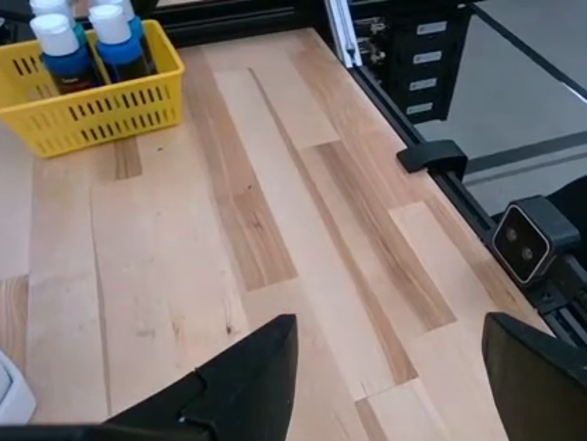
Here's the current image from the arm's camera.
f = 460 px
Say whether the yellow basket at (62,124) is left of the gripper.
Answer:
yes
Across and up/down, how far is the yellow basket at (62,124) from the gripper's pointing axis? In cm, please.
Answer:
left: 25.8 centimeters, up: 3.1 centimeters
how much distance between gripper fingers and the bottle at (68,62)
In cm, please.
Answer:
39.5 centimeters
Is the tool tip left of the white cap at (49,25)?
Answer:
no
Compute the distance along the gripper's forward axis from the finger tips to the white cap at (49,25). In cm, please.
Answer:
29.4 centimeters
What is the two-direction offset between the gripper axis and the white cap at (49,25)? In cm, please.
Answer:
left: 25.1 centimeters, up: 10.5 centimeters
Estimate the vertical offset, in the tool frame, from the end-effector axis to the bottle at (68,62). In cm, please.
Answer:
up: 7.9 centimeters
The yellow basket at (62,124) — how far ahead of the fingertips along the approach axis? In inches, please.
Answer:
11.6 inches
